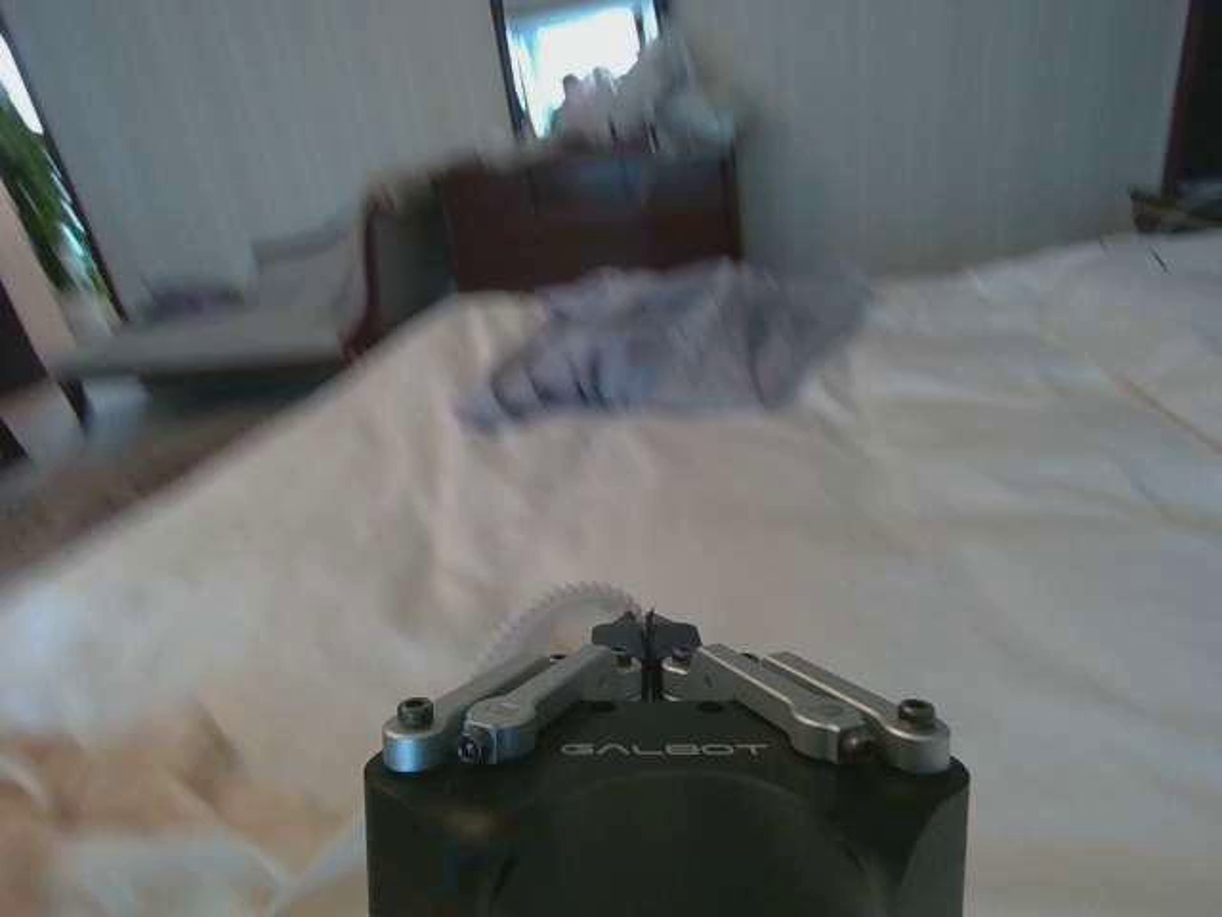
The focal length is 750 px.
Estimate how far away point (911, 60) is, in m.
2.831
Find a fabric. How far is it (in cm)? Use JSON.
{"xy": [711, 335], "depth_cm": 94.8}
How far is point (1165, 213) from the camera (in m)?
1.707
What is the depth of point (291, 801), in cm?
42.1
